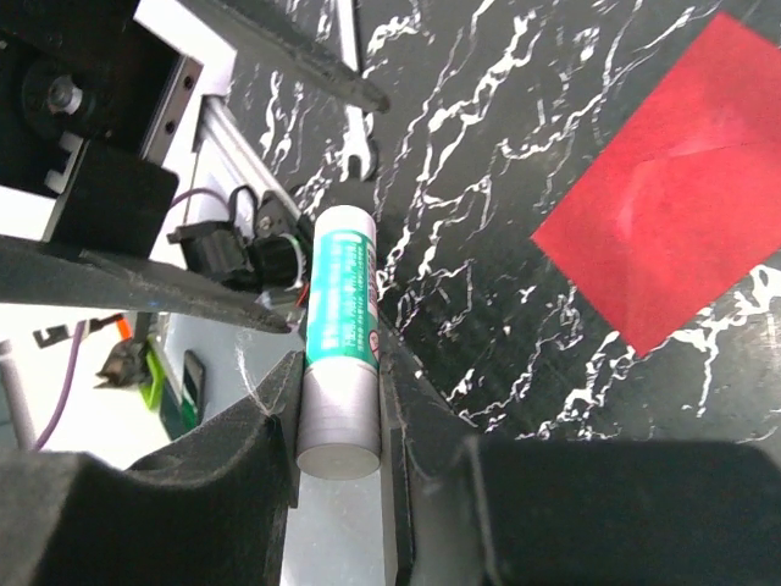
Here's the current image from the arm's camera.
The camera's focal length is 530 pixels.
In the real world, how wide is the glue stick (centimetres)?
2cm.
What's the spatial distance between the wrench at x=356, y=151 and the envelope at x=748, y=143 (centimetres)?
32cm.
